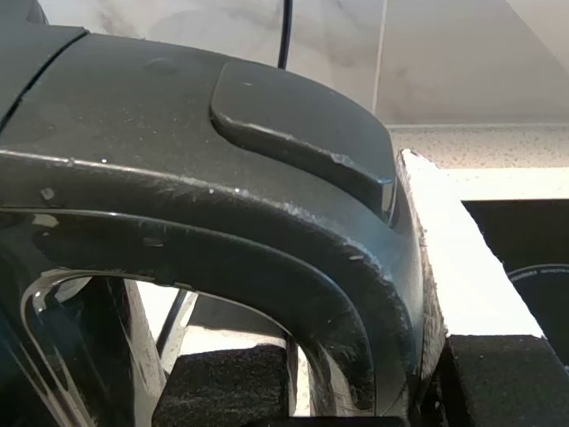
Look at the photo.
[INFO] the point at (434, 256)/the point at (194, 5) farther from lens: The point at (194, 5).
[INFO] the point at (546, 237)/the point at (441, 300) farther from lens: The point at (546, 237).
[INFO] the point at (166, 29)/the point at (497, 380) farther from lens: The point at (166, 29).
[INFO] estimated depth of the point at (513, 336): 2.9 inches.
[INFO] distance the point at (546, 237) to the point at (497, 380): 17.0 inches.
